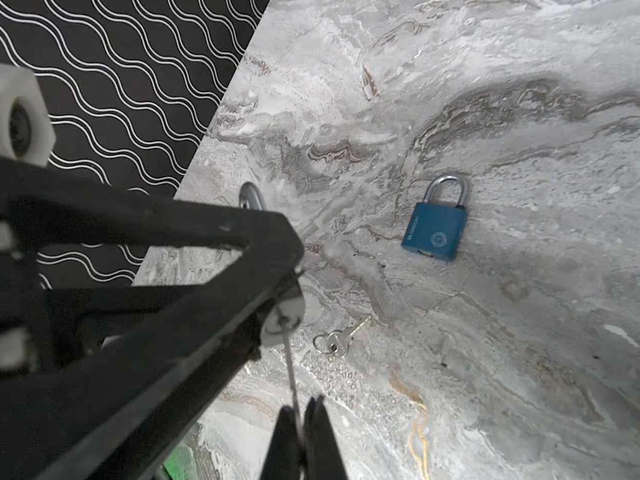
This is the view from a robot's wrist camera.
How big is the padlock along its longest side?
about 6.5 centimetres
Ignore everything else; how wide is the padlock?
about 3.6 centimetres
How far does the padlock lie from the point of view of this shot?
about 24.1 centimetres
